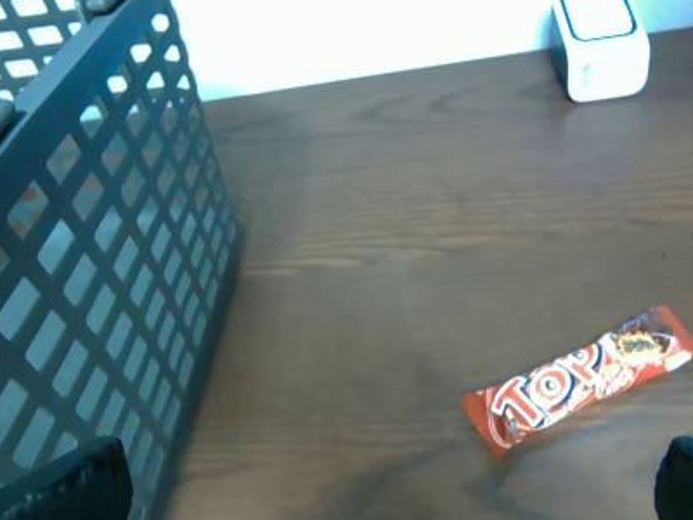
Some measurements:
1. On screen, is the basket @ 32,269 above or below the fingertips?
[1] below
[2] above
[2]
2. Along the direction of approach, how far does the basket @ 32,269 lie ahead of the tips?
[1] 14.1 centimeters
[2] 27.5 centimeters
[1]
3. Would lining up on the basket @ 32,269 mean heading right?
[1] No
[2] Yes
[1]
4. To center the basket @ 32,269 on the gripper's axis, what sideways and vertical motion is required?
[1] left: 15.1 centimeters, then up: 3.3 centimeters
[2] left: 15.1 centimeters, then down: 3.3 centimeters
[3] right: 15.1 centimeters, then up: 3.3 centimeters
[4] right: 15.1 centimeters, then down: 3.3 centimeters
[2]
